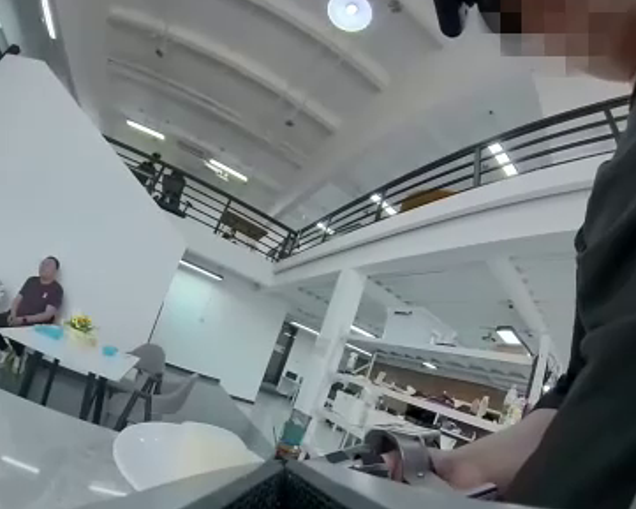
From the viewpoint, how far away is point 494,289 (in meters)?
2.861

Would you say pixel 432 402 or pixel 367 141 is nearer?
pixel 432 402

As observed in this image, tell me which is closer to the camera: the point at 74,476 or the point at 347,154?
the point at 74,476

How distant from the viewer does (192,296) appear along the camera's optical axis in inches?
198.29

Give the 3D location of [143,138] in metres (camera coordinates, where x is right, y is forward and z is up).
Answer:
(-4.744, 6.710, 3.590)

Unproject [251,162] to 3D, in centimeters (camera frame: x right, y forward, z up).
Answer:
(-185.5, 768.1, 270.2)

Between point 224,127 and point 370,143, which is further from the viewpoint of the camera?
point 224,127

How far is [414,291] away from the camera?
12.277ft

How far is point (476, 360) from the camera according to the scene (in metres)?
1.653

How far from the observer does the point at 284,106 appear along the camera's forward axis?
5.769m

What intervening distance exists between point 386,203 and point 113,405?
3884mm

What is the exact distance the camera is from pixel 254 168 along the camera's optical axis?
25.594 feet

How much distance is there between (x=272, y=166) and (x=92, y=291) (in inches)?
239.59

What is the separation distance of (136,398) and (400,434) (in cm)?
159.4

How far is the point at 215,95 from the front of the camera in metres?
5.839

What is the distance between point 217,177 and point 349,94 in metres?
4.497

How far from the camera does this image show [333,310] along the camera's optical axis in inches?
116.21

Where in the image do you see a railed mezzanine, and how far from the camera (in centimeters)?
(467, 166), 263.2 centimeters
